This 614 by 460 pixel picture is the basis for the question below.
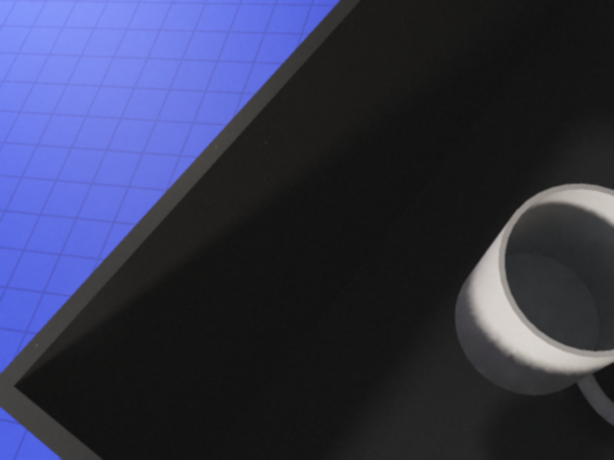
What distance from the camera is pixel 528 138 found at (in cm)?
75.0

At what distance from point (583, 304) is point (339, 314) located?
19.9 cm

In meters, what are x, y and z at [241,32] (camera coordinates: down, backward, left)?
(-0.188, -0.897, 0.062)

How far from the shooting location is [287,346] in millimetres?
685

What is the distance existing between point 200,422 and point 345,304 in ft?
0.47

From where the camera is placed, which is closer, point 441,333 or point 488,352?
point 488,352

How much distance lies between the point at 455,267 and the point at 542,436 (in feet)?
0.47

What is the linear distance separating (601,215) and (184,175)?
0.23 metres

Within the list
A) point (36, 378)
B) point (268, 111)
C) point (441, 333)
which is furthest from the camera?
point (441, 333)

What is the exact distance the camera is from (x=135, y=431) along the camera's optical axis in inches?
22.77

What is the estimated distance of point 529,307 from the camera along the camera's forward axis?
563 millimetres

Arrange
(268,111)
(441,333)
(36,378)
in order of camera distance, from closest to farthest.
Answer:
(36,378) → (268,111) → (441,333)

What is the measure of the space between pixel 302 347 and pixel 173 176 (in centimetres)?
21.3

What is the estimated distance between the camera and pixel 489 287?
476 millimetres

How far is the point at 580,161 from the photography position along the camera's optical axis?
727 millimetres

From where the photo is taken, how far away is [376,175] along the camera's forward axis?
0.68m

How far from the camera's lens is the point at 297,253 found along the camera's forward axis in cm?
63.9

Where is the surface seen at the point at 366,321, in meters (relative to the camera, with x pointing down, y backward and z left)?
(0.067, -0.695, -0.044)

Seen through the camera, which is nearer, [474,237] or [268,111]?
[268,111]

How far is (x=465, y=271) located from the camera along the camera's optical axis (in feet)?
2.29

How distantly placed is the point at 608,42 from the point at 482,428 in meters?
0.35

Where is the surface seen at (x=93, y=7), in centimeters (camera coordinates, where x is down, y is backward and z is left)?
(-22.8, -96.8, 21.8)

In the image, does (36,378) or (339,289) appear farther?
(339,289)
